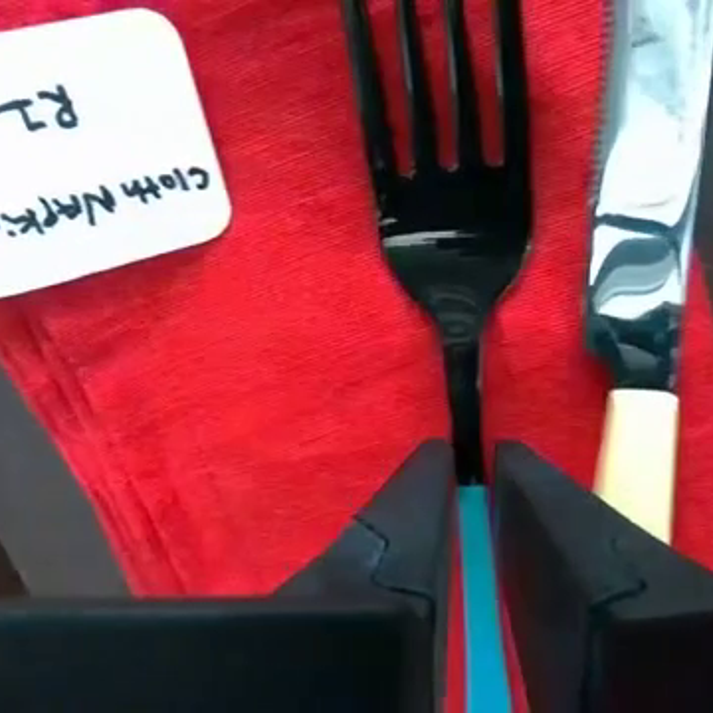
### What's the forward offset of the fork at (452, 208) from the fingertips along the tool axis? Give it in centimeters.
1.3 centimeters

### How far laterally do the gripper fingers have to travel to be aligned with the napkin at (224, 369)? Give it in centimeters.
4.6 centimeters left

### The napkin is how far from the camera? Give it in centimeters.
11.8 centimeters

### lateral offset of the fork at (452, 208) from the gripper fingers? Give it in centimeters.
0.5 centimeters left

